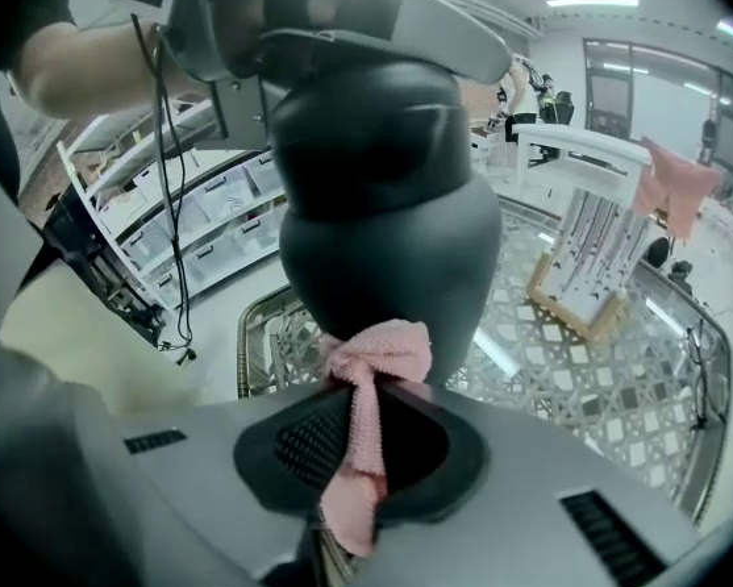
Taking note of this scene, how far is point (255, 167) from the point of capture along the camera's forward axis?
118.6cm

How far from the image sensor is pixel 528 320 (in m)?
0.201

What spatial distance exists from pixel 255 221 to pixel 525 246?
177.1cm

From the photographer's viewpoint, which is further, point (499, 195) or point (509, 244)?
point (499, 195)

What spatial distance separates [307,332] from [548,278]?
314 mm

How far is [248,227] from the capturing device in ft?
4.799

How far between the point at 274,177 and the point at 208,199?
53.5 centimetres

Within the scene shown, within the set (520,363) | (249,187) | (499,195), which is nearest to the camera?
(520,363)

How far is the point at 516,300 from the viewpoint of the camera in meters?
0.224

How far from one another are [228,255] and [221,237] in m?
0.179

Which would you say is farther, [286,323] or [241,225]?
[241,225]

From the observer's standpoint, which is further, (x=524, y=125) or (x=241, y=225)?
(x=241, y=225)

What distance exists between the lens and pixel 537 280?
19.4 cm

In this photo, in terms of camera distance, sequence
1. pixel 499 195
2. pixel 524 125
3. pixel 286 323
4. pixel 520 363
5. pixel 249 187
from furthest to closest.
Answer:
pixel 249 187, pixel 524 125, pixel 499 195, pixel 286 323, pixel 520 363

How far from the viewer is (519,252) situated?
27.8 centimetres

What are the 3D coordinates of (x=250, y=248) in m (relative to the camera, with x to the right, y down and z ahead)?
(-1.028, -0.392, 1.584)

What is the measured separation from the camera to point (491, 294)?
0.242 m

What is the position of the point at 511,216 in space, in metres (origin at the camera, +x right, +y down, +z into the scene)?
(0.304, -0.157, 0.343)

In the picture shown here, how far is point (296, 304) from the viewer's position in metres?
0.309

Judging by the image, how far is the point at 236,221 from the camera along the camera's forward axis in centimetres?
143.4

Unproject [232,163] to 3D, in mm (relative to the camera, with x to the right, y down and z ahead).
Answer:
(-995, -941, 1124)

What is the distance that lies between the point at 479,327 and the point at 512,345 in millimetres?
43

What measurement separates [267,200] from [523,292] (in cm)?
170.6
